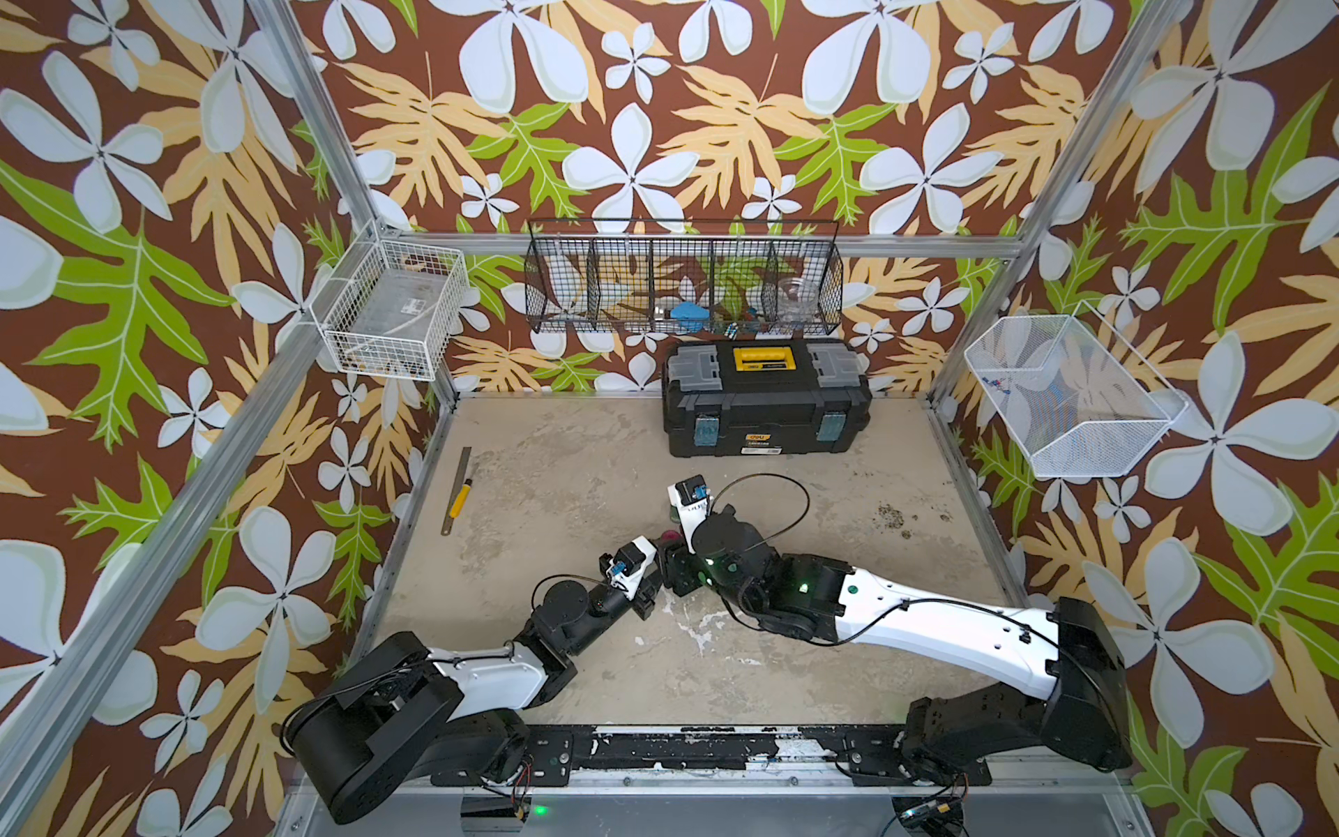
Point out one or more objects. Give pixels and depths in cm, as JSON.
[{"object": "black toolbox", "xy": [720, 397], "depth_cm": 98.6}, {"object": "blue object in basket", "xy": [693, 317], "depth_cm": 95.9}, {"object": "yellow handled metal file", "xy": [464, 487], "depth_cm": 105.6}, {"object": "black wire basket", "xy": [655, 277], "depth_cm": 98.8}, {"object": "black base mounting rail", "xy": [872, 755], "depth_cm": 76.1}]
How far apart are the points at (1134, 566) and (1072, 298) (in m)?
0.43
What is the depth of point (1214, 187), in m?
0.63
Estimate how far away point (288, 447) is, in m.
0.74
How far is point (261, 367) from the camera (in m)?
0.68
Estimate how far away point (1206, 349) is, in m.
0.63
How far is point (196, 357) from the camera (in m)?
0.58
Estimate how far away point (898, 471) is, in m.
1.10
